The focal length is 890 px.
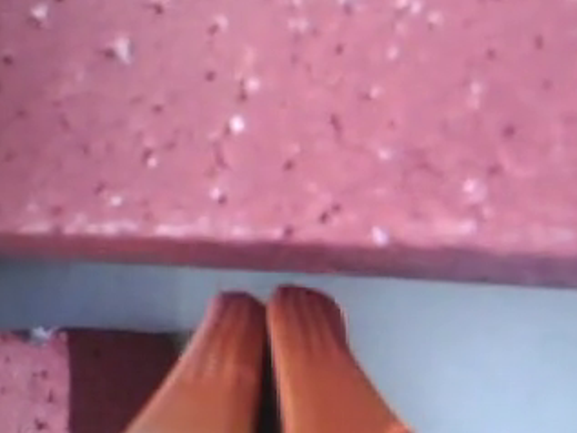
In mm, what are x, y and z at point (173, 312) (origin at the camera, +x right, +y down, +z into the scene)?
(-25, 21, 198)

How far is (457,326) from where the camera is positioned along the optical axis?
0.595 ft

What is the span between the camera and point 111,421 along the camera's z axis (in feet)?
0.54

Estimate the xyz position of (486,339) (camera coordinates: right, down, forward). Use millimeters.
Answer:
(39, 24, 179)

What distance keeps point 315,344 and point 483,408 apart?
0.288ft

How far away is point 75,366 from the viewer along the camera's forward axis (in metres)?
0.16

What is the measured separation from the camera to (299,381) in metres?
0.09

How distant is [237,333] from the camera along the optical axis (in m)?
0.10

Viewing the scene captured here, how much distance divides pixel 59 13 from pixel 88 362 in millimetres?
76

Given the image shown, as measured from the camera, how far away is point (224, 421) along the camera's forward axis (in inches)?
3.37

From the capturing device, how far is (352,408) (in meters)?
0.09

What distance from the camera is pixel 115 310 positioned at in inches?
8.00

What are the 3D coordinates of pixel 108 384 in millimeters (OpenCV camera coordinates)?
(-33, 30, 167)

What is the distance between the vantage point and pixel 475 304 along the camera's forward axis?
18.1 cm
